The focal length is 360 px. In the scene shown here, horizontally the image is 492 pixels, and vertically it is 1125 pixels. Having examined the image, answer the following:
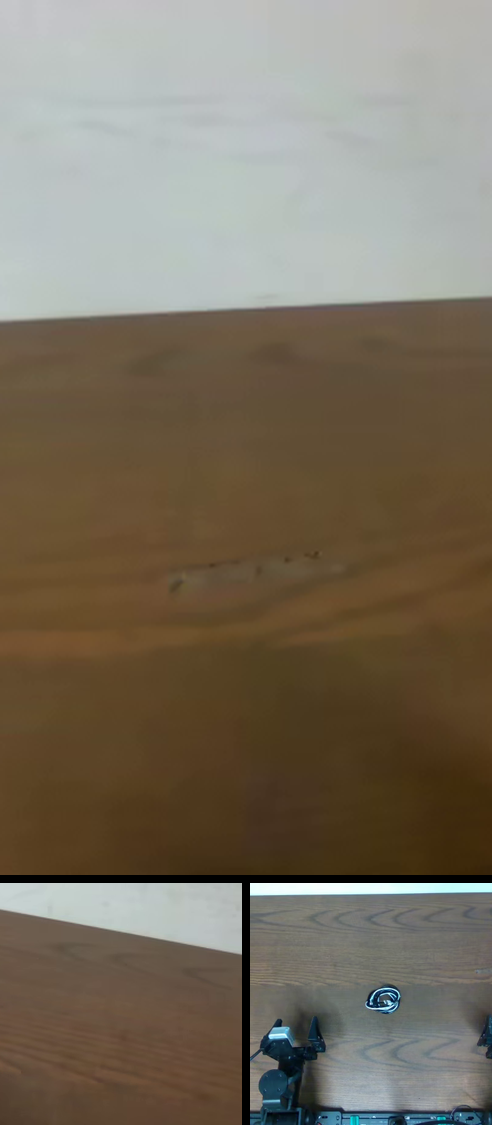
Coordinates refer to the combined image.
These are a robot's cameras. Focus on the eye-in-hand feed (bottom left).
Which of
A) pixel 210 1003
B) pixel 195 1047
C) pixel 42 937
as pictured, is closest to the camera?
pixel 195 1047

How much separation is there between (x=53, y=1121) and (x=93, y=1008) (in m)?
0.160

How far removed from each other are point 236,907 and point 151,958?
0.557 ft

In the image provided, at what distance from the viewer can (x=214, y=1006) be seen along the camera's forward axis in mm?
480

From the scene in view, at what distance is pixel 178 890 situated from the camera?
56.6 centimetres

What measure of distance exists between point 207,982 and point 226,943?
13.0 cm

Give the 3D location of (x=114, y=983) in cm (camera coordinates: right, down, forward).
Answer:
(-1.0, -2.8, 47.1)

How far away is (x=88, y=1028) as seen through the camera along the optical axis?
0.383 metres

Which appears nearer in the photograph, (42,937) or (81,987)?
(81,987)

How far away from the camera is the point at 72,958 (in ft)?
1.625

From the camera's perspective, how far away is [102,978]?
0.472m

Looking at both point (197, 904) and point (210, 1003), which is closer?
point (210, 1003)

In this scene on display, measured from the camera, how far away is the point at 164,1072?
1.174 ft

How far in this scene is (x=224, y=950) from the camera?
632 mm

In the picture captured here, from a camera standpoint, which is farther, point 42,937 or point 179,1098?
point 42,937

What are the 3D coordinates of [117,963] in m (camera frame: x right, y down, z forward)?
(-0.006, -0.059, 0.516)

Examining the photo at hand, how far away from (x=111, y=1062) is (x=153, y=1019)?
9.5cm

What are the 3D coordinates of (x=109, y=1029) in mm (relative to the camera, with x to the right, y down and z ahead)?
(-13, 27, 390)

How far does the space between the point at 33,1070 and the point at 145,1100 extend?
10.2cm

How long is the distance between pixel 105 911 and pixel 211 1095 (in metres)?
0.350

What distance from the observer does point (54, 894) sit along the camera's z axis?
0.561 metres

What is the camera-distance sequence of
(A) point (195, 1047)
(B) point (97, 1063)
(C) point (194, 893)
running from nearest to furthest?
(B) point (97, 1063) → (A) point (195, 1047) → (C) point (194, 893)

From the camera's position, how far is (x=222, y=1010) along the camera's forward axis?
1.563 ft
